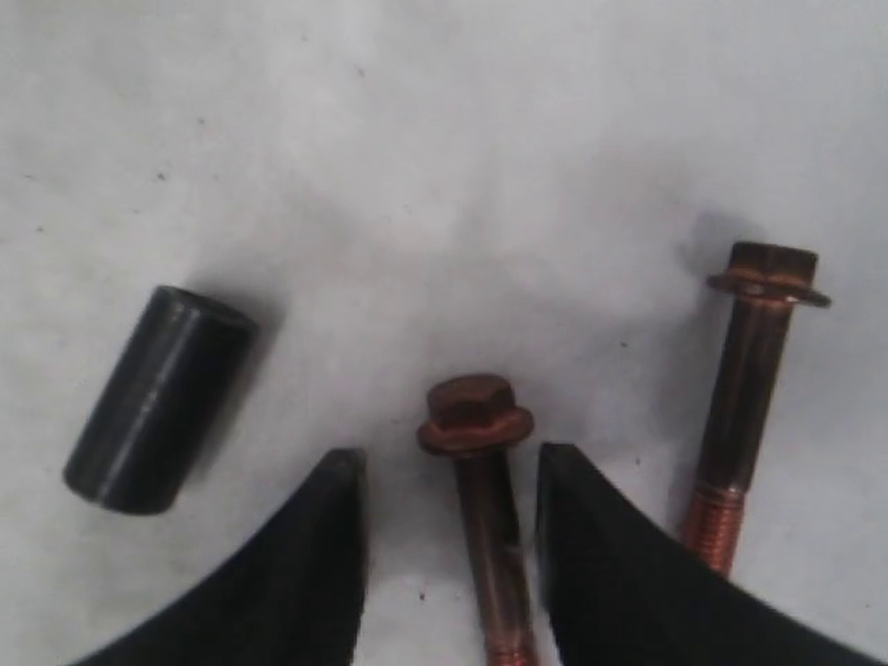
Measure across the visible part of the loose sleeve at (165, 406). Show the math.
True size ≈ 1.7 cm
Opposite edges: (110, 378), (211, 430)
Apparent size = √((211 − 110)² + (430 − 378)²) = 114 px
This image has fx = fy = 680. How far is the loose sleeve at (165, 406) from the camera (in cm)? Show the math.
Depth = focal length × true size ÷ apparent size = 680 × 1.7 ÷ 114 = 10.1 cm
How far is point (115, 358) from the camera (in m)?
0.114
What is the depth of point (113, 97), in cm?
11.2
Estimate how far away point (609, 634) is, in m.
0.076
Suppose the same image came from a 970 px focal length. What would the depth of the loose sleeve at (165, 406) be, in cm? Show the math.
Depth = focal length × true size ÷ apparent size = 970 × 1.7 ÷ 114 = 14.5 cm
